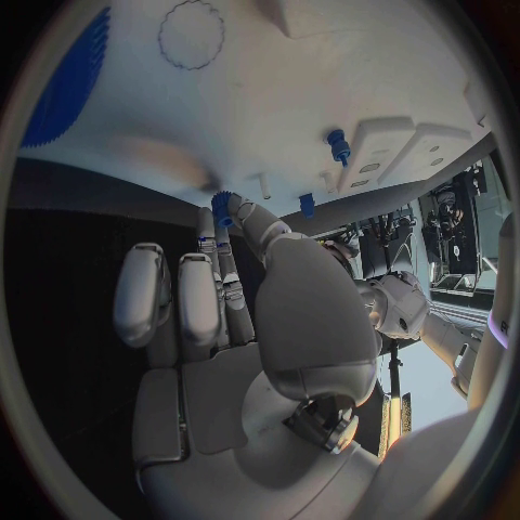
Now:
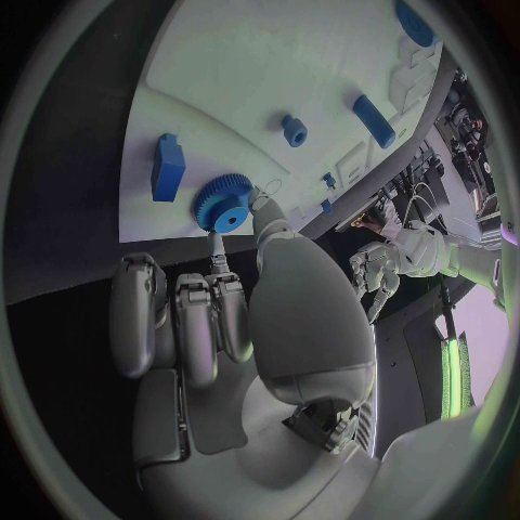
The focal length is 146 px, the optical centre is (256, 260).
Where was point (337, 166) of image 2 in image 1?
[361, 128]
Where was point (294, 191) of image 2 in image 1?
[261, 114]
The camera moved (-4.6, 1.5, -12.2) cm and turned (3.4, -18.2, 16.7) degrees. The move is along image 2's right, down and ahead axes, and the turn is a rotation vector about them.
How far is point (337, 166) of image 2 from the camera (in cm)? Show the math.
In image 1: (361, 128)
Lens distortion: too large to triangulate
Depth by eye ≈ 17.5 cm
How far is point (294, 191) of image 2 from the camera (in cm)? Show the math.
In image 1: (261, 114)
Lens distortion: too large to triangulate
Depth by eye ≈ 18.9 cm
